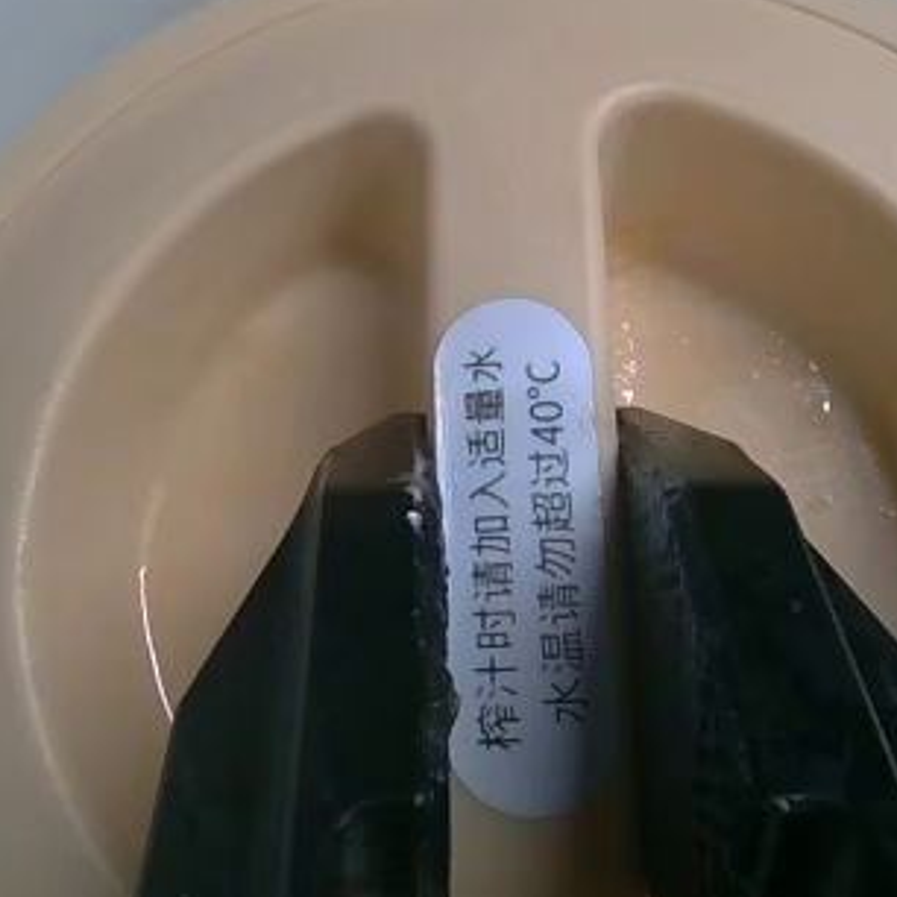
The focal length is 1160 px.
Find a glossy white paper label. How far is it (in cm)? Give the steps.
Location: (517, 502)
Edge pixels: (511, 299), (535, 815)
Size in the image = sqrt((535 - 511)**2 + (815 - 299)**2) = 517 px
Real size ~ 4.1 cm
Depth = focal length * real size / size in the image = 1160 * 4.1 / 517 = 9.2 cm
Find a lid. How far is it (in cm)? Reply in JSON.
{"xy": [470, 619], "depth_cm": 8.5}
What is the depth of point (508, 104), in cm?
11.1
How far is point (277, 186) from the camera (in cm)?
11.5
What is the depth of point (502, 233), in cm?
10.3
